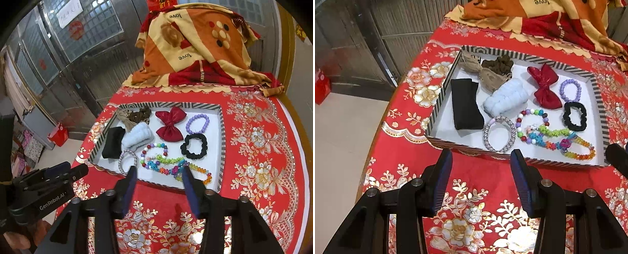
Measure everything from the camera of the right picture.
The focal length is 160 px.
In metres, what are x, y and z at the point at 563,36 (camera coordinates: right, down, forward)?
(0.291, -0.285, 0.375)

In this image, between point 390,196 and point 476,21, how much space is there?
20.37 inches

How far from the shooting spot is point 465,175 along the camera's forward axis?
0.245 metres

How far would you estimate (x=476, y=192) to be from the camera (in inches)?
9.14

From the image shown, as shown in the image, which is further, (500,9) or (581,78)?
(500,9)

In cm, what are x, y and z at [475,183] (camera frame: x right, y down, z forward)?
(0.5, 9.0, 23.9)

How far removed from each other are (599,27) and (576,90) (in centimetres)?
36.6

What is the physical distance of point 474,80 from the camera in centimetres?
32.1

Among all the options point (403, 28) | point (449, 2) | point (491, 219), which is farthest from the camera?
point (403, 28)

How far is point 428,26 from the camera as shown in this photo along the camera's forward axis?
0.746 meters

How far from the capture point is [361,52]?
901 mm

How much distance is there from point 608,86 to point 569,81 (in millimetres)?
162

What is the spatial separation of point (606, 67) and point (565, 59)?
0.181 metres

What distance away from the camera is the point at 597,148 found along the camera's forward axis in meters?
0.239

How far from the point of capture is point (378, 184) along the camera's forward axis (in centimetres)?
23.5

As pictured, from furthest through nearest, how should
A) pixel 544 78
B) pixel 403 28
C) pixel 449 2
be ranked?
pixel 403 28 → pixel 449 2 → pixel 544 78

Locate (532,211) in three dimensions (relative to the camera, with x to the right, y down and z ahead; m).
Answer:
(0.030, 0.043, 0.066)

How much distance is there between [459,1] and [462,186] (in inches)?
30.76

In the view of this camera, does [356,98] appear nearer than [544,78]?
No

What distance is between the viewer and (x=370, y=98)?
1343 millimetres

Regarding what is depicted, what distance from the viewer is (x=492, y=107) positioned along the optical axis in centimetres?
25.8

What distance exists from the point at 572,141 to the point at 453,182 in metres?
0.226

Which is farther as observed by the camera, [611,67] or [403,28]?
[403,28]
